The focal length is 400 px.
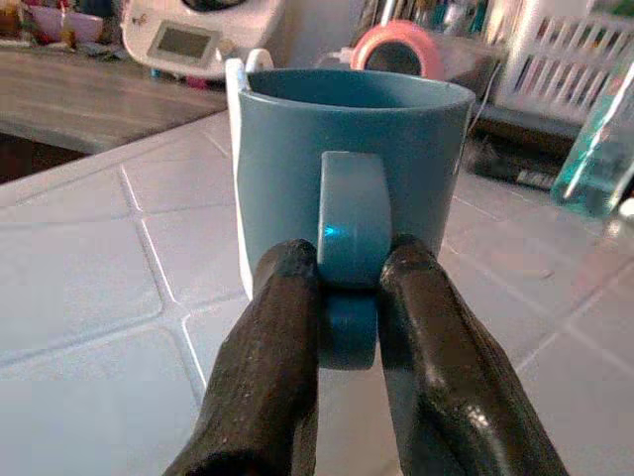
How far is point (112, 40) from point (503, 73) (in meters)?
0.827

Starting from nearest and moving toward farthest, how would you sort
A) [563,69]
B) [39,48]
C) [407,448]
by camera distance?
[407,448], [563,69], [39,48]

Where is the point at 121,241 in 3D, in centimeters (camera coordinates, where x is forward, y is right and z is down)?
(21.8, -10.7, 0.4)

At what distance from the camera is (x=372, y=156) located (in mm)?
105

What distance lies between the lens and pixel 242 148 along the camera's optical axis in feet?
0.415

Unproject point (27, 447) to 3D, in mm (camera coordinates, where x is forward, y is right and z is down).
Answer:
(113, -81, 60)

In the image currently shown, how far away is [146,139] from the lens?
0.395m

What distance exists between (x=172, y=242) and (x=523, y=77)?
533 mm

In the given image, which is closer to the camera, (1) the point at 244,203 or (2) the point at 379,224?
(2) the point at 379,224

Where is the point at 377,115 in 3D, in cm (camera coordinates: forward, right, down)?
(10.4, 1.6, -3.1)

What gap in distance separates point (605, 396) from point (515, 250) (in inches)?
5.86

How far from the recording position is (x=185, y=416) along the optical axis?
0.416 ft

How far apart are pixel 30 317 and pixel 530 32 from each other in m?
0.611

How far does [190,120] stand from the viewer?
0.509 metres

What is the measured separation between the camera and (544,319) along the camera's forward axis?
228mm

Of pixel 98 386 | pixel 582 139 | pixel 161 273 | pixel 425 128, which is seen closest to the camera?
pixel 425 128

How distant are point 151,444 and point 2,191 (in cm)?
21.9

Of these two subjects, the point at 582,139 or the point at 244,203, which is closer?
the point at 244,203

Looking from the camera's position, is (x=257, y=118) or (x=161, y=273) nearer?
(x=257, y=118)

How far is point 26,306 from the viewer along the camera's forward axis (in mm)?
165

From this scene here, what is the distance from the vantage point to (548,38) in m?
0.520

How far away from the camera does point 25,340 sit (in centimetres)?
14.8

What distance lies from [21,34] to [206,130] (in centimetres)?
68.1
